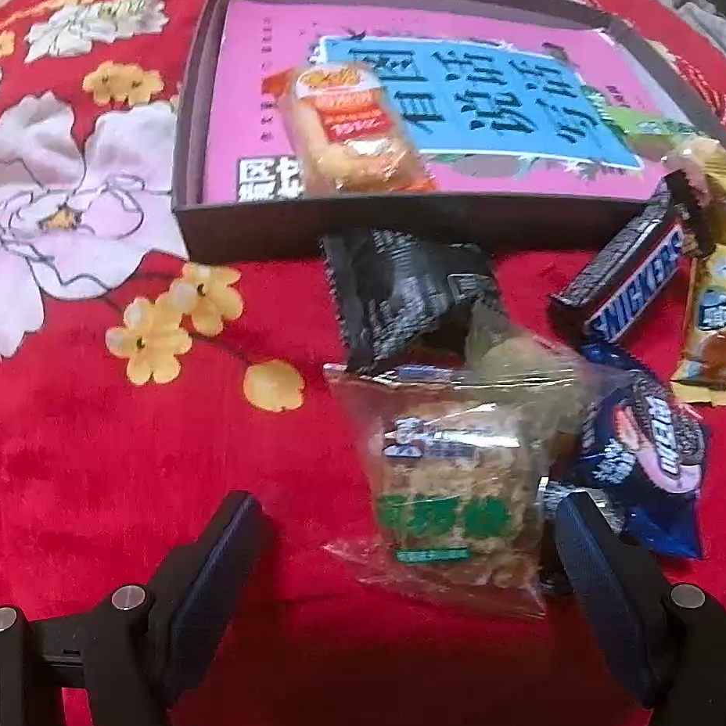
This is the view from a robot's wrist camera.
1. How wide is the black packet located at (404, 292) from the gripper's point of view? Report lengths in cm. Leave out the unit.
4.8
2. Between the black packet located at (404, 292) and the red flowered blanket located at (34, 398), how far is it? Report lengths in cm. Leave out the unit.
11.9
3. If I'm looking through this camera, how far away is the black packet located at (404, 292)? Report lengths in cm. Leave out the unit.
13.2
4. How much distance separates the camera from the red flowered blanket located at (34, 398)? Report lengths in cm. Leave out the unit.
11.4
